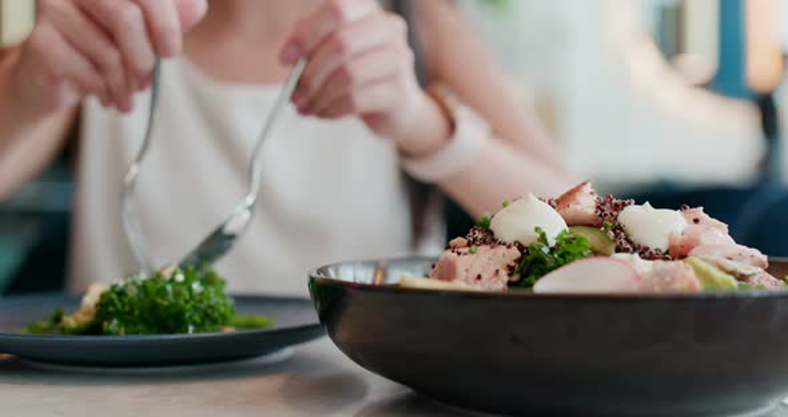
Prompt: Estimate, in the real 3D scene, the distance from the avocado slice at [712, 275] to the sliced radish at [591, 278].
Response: Looks like 4.7 centimetres.

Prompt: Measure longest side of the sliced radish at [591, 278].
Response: I'd say 3.8 centimetres.

